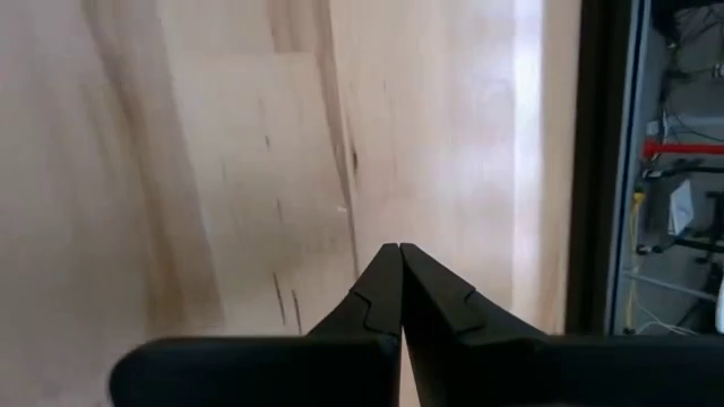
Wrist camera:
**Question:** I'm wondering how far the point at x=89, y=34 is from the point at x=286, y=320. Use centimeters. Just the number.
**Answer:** 9.0

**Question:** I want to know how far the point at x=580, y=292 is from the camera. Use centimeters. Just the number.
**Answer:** 22.1

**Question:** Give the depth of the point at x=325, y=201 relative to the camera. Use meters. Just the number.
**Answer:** 0.117

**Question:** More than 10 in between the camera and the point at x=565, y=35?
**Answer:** nope

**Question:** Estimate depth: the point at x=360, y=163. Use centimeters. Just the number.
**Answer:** 12.3

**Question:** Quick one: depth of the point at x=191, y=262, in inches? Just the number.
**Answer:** 3.8

